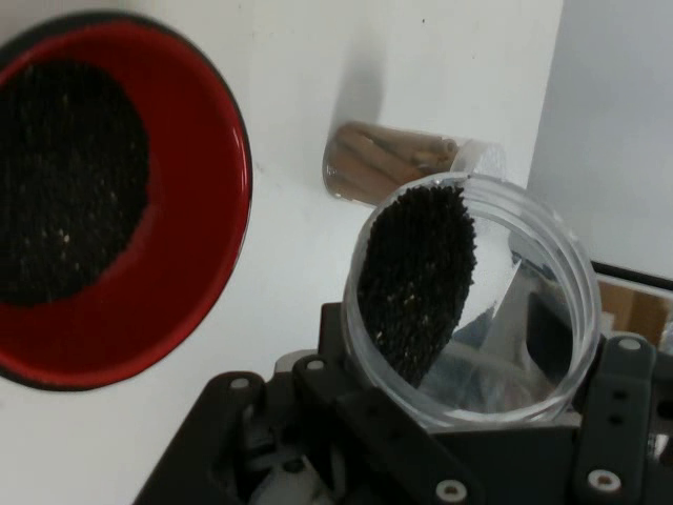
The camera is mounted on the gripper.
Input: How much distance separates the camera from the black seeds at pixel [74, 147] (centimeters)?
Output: It's 27.9cm away.
